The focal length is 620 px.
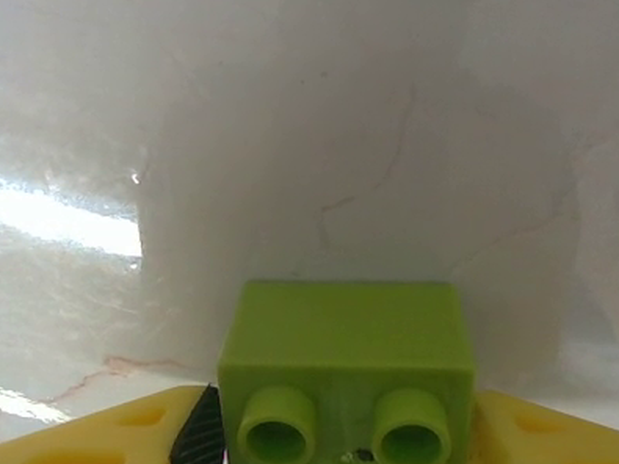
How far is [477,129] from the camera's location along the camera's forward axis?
7.9 centimetres

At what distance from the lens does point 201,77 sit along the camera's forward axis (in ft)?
0.259

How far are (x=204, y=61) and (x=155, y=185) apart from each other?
0.019 meters

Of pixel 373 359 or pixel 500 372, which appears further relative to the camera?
pixel 500 372

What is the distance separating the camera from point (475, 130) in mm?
79

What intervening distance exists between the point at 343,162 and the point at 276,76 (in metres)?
0.015

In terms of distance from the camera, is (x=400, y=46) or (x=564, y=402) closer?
(x=400, y=46)

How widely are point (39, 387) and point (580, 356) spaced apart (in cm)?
8.8

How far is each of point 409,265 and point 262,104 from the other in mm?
31

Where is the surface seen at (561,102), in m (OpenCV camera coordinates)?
(0.032, -0.016, 0.076)

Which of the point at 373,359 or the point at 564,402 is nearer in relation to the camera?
the point at 373,359

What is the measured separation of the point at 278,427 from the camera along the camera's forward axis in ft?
0.262

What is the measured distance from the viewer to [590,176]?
0.080 meters

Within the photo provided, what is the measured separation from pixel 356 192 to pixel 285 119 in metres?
0.014

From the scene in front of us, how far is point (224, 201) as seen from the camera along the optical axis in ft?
0.285

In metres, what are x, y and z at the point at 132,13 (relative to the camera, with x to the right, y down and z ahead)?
(-0.022, -0.027, 0.076)

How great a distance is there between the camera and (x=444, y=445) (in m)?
0.074

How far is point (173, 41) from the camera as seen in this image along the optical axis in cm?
7.7

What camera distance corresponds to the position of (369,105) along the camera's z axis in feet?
0.258

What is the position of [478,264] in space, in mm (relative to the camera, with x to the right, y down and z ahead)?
(24, 5, 88)
